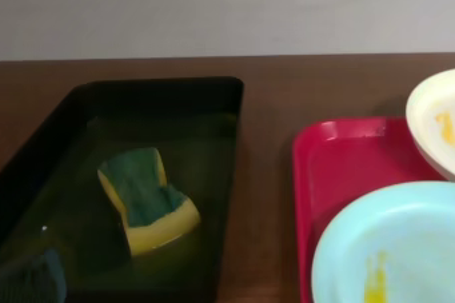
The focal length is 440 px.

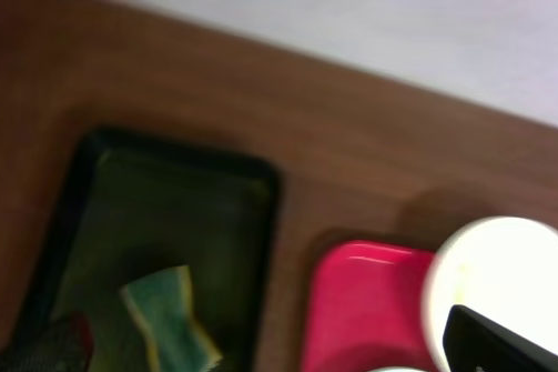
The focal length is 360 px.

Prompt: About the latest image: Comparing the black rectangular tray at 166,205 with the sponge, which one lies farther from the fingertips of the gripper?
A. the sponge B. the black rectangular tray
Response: B

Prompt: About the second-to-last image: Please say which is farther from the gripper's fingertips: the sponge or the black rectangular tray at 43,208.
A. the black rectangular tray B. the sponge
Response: A

